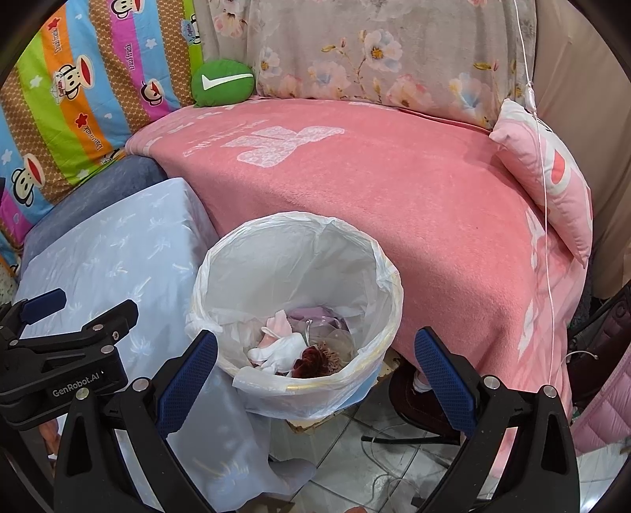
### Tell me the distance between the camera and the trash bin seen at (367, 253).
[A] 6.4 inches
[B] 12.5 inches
B

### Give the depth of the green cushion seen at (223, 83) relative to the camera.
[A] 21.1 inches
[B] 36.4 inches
B

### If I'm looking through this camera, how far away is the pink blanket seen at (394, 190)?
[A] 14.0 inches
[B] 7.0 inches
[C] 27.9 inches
A

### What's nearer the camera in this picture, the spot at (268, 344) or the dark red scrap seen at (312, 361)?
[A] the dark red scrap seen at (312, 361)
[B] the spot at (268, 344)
A

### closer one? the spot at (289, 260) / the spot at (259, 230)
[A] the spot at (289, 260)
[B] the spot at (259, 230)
B

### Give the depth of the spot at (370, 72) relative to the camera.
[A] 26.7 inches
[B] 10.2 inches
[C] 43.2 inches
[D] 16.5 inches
A

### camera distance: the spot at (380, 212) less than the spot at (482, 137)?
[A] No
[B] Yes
B

